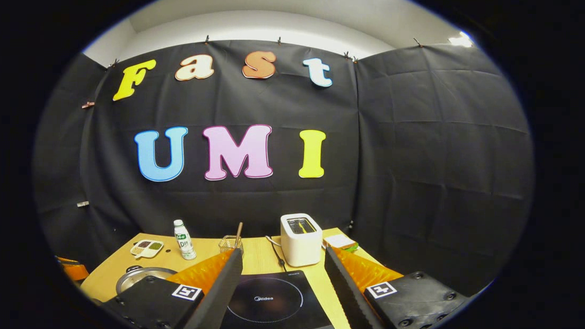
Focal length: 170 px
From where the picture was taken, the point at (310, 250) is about 52 cm away.
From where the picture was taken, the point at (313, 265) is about 54 cm away.
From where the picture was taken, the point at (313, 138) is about 102 cm away.
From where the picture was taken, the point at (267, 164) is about 94 cm away.
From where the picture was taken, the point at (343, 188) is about 110 cm away.
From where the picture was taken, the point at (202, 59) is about 76 cm away.
